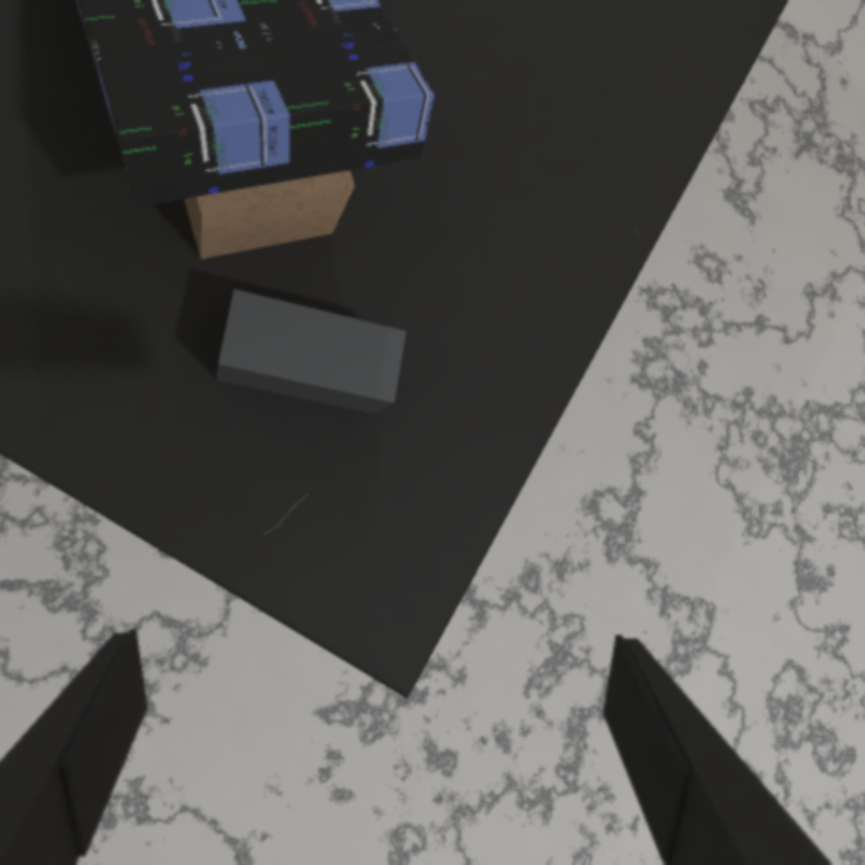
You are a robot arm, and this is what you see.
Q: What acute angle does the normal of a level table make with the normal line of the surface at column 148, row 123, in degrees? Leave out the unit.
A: 22
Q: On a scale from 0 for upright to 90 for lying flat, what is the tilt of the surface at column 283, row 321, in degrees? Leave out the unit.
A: 90
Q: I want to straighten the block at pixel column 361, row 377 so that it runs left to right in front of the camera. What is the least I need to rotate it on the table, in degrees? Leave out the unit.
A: 9
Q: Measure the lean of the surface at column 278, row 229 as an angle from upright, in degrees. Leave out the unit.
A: 0
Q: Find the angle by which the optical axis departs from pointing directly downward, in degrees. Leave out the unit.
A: 20
